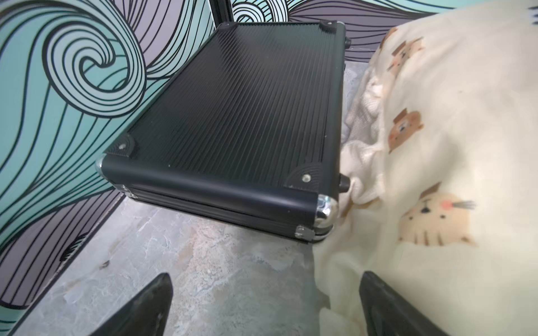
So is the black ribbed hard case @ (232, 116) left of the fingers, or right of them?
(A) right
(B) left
B
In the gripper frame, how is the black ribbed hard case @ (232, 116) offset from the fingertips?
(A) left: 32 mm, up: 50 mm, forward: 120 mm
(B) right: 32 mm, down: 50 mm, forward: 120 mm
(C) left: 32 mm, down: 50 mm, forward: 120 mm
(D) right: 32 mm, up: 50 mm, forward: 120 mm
A
